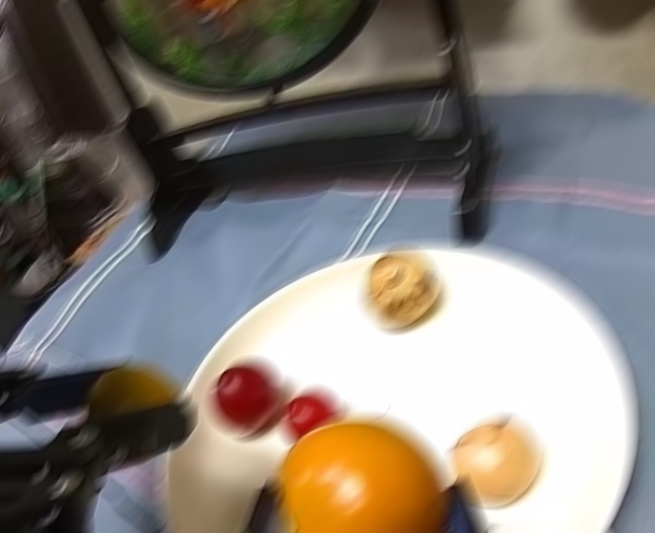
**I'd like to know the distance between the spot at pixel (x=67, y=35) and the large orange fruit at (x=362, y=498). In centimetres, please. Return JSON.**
{"value_cm": 169.0}

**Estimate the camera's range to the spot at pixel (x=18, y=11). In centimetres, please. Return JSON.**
{"value_cm": 114.5}

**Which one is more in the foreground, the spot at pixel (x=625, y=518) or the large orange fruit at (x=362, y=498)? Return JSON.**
{"value": "large orange fruit at (x=362, y=498)"}

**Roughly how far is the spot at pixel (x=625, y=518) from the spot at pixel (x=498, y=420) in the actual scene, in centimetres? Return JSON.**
{"value_cm": 8.0}

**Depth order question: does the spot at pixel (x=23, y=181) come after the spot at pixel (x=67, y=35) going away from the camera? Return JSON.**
{"value": true}

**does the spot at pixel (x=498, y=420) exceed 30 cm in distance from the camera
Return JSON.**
{"value": false}

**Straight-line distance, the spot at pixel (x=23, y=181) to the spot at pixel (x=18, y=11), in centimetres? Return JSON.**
{"value_cm": 71.7}

